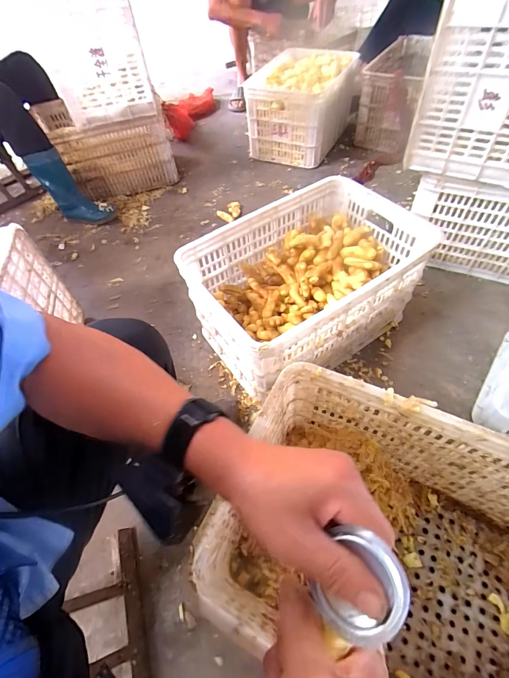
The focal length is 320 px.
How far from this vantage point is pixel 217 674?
547 mm

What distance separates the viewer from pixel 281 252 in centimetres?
94.9

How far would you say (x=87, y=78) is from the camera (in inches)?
40.79

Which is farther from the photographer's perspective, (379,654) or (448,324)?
(448,324)

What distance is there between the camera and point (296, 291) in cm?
83.0

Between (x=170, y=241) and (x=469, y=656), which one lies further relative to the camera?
(x=170, y=241)

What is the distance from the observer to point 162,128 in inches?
49.31

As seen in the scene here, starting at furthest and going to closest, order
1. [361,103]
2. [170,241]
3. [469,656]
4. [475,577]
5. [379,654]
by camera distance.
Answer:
[361,103]
[170,241]
[475,577]
[469,656]
[379,654]

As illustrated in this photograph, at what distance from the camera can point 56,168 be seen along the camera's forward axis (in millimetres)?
1176

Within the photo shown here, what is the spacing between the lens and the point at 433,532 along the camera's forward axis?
61.5 centimetres

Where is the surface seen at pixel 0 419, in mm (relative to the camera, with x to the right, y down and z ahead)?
(-198, 63, 249)

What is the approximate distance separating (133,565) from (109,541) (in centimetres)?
7.3

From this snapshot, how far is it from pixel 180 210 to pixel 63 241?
478 mm

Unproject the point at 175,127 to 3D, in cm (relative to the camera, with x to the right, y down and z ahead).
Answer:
(-36.0, -96.2, 145.2)

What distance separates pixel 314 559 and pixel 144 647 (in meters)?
0.585

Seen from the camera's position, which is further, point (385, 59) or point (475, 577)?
point (385, 59)

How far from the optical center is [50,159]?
1152 mm

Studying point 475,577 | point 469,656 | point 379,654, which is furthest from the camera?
point 475,577

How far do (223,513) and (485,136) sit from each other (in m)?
0.907

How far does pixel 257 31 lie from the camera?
1.667m

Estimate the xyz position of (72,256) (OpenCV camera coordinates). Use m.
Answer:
(-0.703, -0.318, 1.236)

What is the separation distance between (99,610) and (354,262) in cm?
92.5

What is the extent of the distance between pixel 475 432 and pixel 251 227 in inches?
25.15
